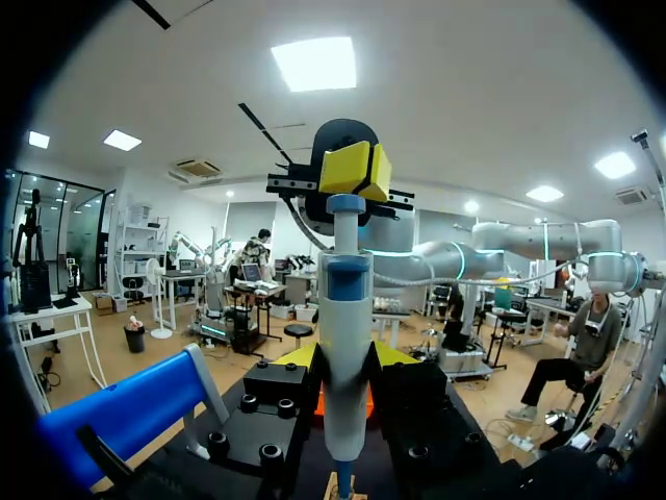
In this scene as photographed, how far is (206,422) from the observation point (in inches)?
13.06

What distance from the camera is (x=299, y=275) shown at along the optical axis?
418.7cm

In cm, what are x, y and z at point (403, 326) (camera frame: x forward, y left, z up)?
(387.0, -110.9, -121.8)

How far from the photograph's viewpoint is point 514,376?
1.687m

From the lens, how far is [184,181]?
3448mm

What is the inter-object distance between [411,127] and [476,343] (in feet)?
8.358

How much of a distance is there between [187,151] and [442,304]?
188.94 inches

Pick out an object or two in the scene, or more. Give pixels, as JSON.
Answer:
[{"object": "pipette", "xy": [344, 313]}]

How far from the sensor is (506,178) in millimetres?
2682

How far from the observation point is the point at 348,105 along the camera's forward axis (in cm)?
178.5

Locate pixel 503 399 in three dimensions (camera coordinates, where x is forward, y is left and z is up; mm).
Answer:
(1334, -1481, -1286)

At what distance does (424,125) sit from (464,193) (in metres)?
2.147

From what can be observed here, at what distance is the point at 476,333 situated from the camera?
8.590 ft

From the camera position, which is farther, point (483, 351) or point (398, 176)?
point (398, 176)

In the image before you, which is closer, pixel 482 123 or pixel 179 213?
pixel 482 123

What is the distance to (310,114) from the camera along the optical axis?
1939 millimetres

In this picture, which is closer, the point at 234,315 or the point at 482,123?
the point at 482,123

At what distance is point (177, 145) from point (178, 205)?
96.77 inches
